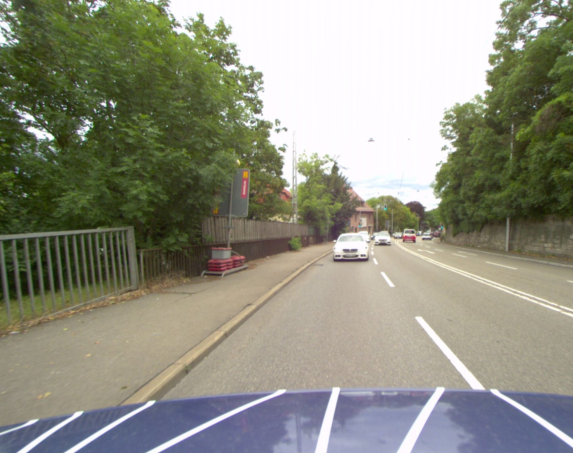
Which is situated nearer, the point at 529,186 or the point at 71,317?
the point at 71,317

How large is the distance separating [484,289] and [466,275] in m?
2.66

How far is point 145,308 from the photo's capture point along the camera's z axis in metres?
6.55

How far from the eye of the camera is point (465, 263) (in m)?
14.1

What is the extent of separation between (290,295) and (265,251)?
27.1 feet

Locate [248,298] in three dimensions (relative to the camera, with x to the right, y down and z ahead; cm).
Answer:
(-80, 170, 744)

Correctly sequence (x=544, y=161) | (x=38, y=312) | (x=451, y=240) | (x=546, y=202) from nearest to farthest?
1. (x=38, y=312)
2. (x=544, y=161)
3. (x=546, y=202)
4. (x=451, y=240)

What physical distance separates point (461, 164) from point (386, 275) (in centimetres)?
2285

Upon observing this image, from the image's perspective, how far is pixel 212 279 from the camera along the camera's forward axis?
10023 millimetres

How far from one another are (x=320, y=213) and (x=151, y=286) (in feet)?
84.5

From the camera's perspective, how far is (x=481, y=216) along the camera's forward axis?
77.8 feet

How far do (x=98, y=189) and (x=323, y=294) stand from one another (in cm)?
547

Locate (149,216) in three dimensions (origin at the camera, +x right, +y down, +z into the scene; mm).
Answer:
(-2869, -197, 7294)

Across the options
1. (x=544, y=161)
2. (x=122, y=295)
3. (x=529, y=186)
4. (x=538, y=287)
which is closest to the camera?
(x=122, y=295)

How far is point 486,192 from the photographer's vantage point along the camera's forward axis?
22639 millimetres

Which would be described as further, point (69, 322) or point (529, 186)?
point (529, 186)

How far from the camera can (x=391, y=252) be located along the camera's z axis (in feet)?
73.7

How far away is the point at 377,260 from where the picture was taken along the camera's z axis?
16.6 metres

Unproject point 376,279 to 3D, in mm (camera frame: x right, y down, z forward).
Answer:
(3154, 1815, 10194)

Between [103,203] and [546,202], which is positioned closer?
[103,203]

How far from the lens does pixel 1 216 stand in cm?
671

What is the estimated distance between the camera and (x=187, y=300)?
287 inches

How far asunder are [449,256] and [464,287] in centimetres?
1128
